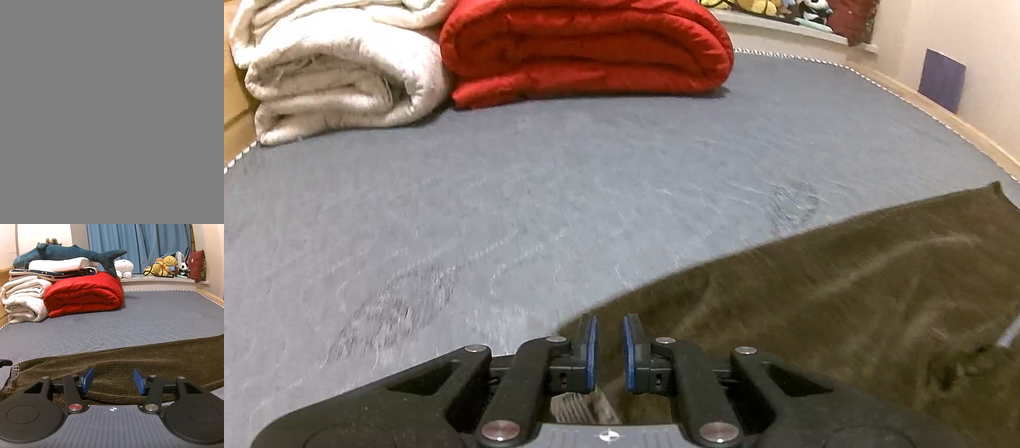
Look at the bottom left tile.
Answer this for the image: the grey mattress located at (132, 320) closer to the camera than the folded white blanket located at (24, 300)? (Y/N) Y
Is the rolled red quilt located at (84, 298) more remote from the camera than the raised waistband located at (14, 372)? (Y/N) Y
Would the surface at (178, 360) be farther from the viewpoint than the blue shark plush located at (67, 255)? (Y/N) N
